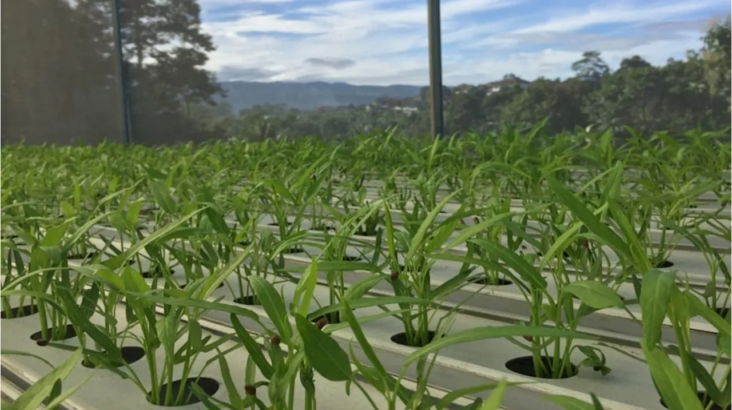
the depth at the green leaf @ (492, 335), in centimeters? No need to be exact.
56 centimeters
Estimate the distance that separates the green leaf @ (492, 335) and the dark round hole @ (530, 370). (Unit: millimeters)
112 millimeters
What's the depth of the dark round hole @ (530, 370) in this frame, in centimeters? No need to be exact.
66 centimeters
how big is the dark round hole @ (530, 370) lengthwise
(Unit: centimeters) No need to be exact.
5 centimeters
